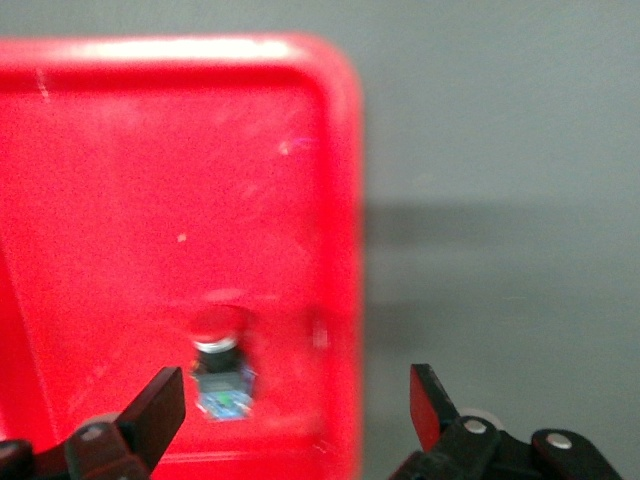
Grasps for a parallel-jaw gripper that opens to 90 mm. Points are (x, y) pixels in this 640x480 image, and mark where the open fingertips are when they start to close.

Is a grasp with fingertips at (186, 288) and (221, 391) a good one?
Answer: No

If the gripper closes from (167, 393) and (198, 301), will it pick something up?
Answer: No

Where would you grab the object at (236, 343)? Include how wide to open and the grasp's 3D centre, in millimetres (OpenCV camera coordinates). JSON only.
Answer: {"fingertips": [[185, 367], [263, 355]], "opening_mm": 58, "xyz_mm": [-72, 86, 283]}

